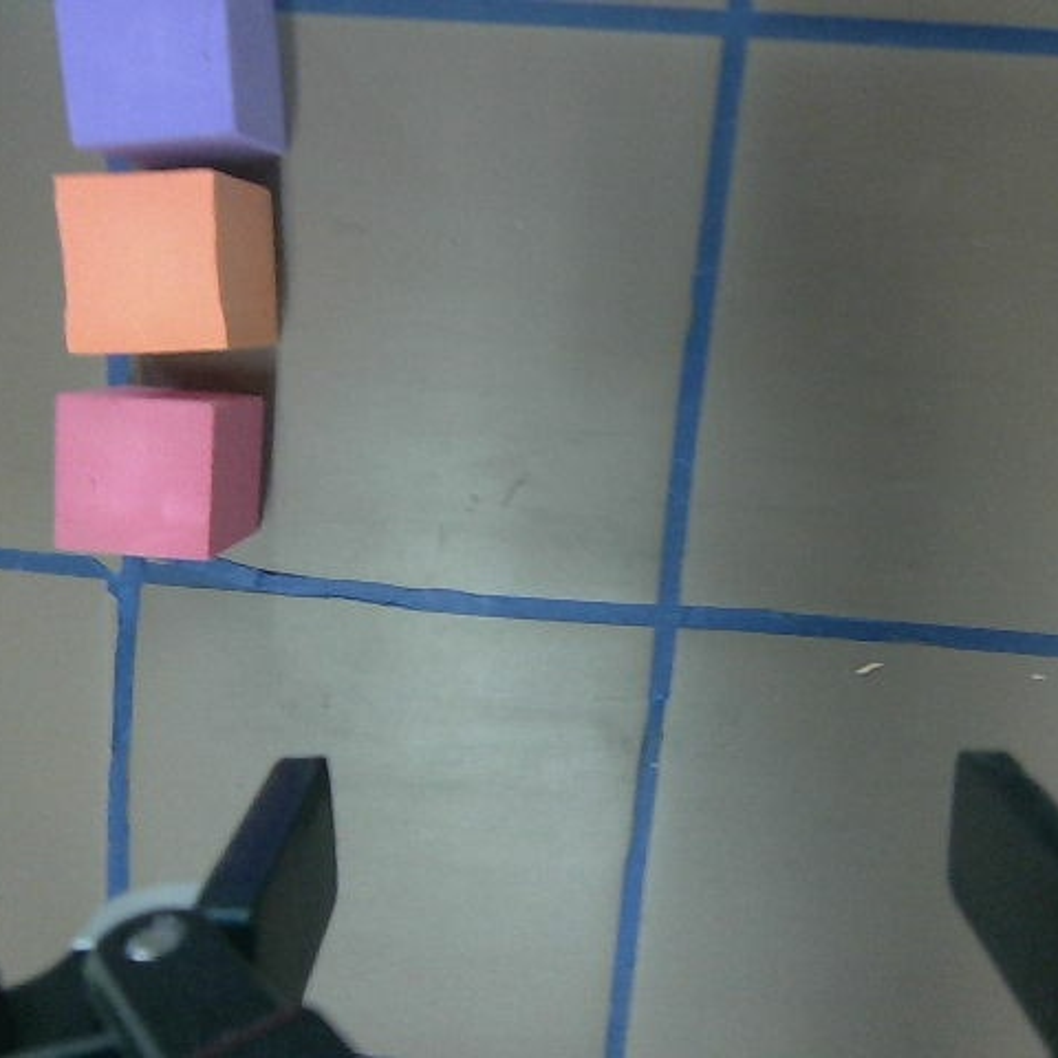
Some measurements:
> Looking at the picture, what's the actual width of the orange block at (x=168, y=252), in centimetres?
Approx. 7.5 centimeters
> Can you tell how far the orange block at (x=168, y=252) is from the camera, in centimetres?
Approx. 36.1 centimeters
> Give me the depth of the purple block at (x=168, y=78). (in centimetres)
Approx. 34.6 centimeters
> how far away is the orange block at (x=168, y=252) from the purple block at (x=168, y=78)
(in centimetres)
Approx. 5.7 centimeters
